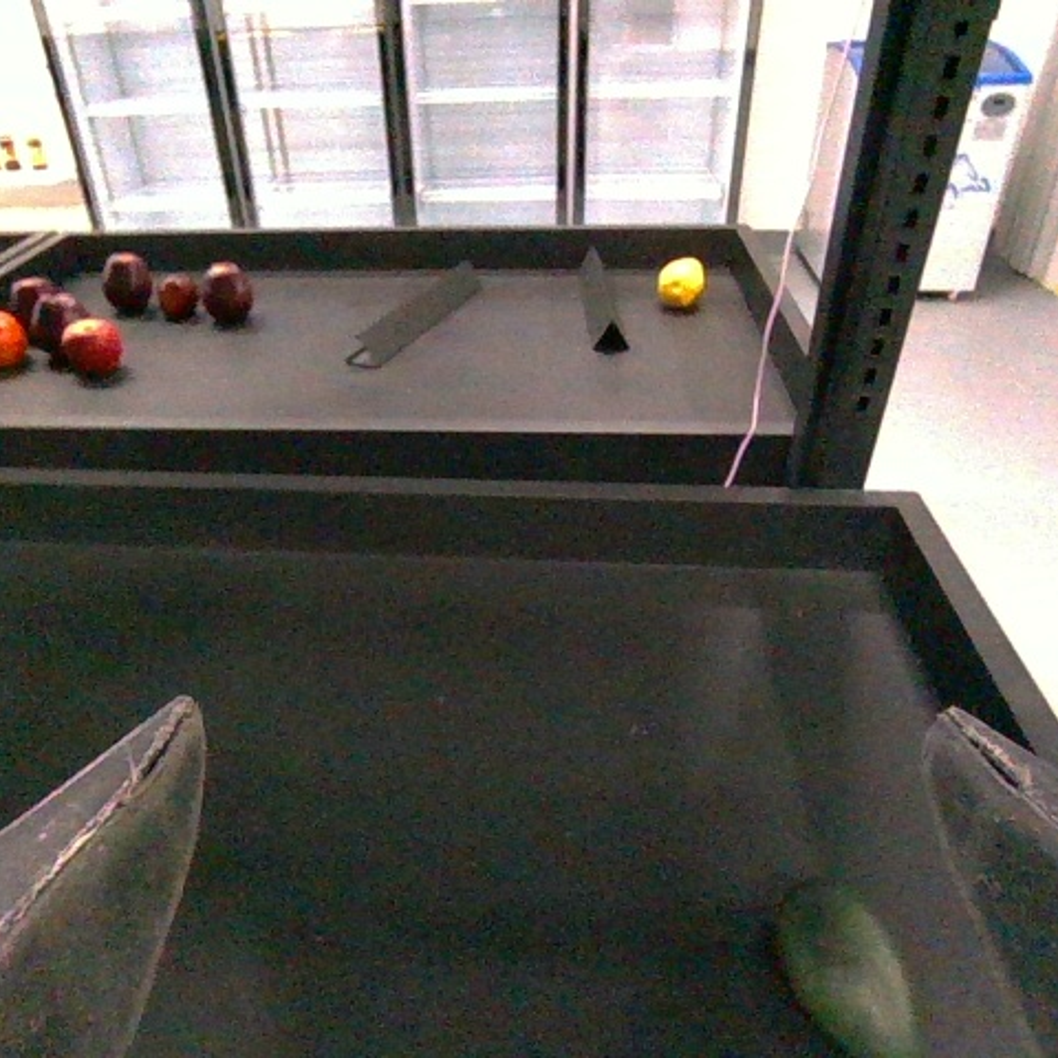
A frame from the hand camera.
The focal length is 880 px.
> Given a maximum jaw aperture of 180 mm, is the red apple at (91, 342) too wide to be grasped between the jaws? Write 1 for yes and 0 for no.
0
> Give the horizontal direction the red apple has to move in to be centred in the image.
Right
